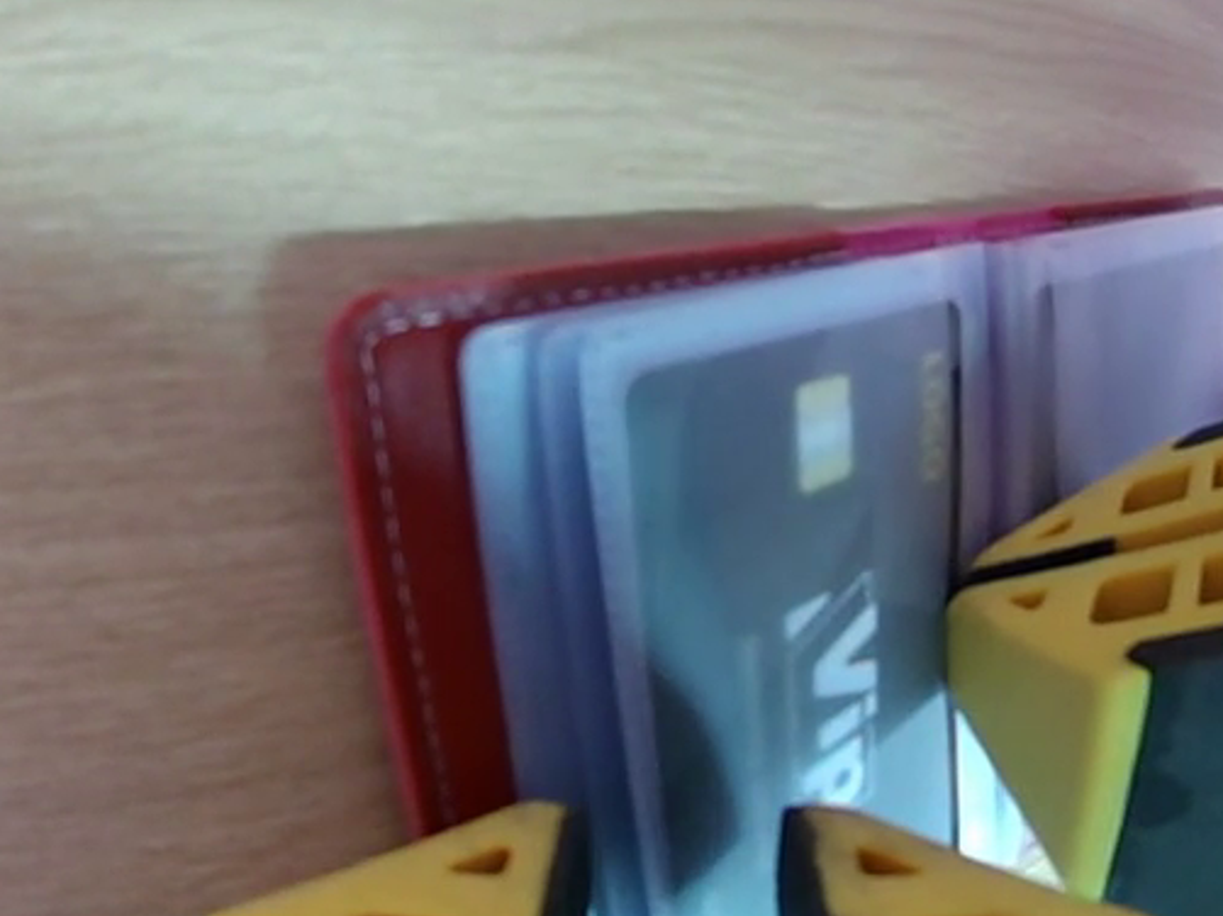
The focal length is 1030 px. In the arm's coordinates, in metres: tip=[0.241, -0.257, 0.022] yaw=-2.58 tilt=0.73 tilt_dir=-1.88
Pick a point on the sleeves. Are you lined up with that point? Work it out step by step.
Sleeves: pixel (534, 551)
Going straight down, the gripper lands at: (659, 822)
Offset right in the picture ~ -0.013 m
Offset up in the picture ~ 0.030 m
Picture right, in the arm's axes = (cos(yaw), sin(yaw)) = (cos(-2.58), sin(-2.58)) = (-0.846, -0.533)
Picture up, in the arm's axes = (-sin(yaw), cos(yaw)) = (0.533, -0.846)
Move = offset right * picture right + offset up * picture up = -0.013 * (-0.846, -0.533) + 0.030 * (0.533, -0.846) = (0.027, -0.018) m
Target = tip + move = (0.241, -0.257) + (0.027, -0.018) = (0.268, -0.275) m
Length of the move = sqrt(0.027**2 + (-0.018)**2) = 0.032 m
Lined up (within 0.02 m)? 0.032 >= 0.02, so no
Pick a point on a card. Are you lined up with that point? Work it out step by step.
Card: pixel (778, 600)
Going straight down, the gripper lands at: (659, 822)
Offset right in the picture ~ 0.014 m
Offset up in the picture ~ 0.022 m
Picture right, in the arm's axes = (cos(yaw), sin(yaw)) = (cos(-2.58), sin(-2.58)) = (-0.846, -0.533)
Picture up, in the arm's axes = (-sin(yaw), cos(yaw)) = (0.533, -0.846)
Move = offset right * picture right + offset up * picture up = 0.014 * (-0.846, -0.533) + 0.022 * (0.533, -0.846) = (0.000, -0.026) m
Target = tip + move = (0.241, -0.257) + (0.000, -0.026) = (0.241, -0.283) m
Length of the move = sqrt(0.000**2 + (-0.026)**2) = 0.026 m
Lined up (within 0.02 m)? 0.026 >= 0.02, so no
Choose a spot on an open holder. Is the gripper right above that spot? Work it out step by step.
Open holder: pixel (388, 551)
Going straight down, the gripper lands at: (659, 822)
Offset right in the picture ~ -0.024 m
Offset up in the picture ~ 0.031 m
Picture right, in the arm's axes = (cos(yaw), sin(yaw)) = (cos(-2.58), sin(-2.58)) = (-0.846, -0.533)
Picture up, in the arm's axes = (-sin(yaw), cos(yaw)) = (0.533, -0.846)
Move = offset right * picture right + offset up * picture up = -0.024 * (-0.846, -0.533) + 0.031 * (0.533, -0.846) = (0.037, -0.013) m
Target = tip + move = (0.241, -0.257) + (0.037, -0.013) = (0.278, -0.270) m
Length of the move = sqrt(0.037**2 + (-0.013)**2) = 0.039 m
Lined up (within 0.02 m)? 0.039 >= 0.02, so no
